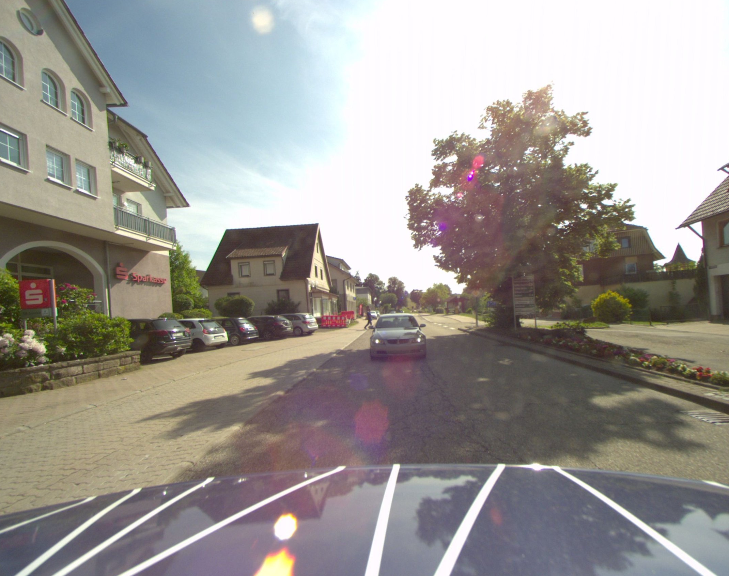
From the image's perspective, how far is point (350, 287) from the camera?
48979mm

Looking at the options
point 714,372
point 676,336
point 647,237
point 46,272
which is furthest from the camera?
point 647,237

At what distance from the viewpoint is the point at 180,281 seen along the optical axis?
42391mm

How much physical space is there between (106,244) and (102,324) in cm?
948

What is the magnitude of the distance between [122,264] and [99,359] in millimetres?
10140

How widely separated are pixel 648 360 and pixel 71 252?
2120cm

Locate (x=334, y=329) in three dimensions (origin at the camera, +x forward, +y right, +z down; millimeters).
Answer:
(27024, -2435, 3603)

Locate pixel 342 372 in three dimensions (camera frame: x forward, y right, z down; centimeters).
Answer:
(856, -58, 236)

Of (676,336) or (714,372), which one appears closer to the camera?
(714,372)

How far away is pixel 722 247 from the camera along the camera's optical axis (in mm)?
14452

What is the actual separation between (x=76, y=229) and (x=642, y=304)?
42215 millimetres

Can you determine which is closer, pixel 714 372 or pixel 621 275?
pixel 714 372

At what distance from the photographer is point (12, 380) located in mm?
7082

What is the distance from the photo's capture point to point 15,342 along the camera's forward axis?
25.3 feet

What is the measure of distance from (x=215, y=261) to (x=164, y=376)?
78.5 feet

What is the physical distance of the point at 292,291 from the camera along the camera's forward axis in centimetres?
2914

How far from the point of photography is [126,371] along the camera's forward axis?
9519 millimetres

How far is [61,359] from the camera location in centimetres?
817

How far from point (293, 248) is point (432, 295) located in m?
43.0

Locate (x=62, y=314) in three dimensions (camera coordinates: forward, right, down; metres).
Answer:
(10.26, -8.93, 0.86)

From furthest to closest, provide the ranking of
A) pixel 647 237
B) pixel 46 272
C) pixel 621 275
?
pixel 647 237
pixel 621 275
pixel 46 272

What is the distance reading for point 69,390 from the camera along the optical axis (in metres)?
7.94

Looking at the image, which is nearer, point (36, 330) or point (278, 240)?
point (36, 330)
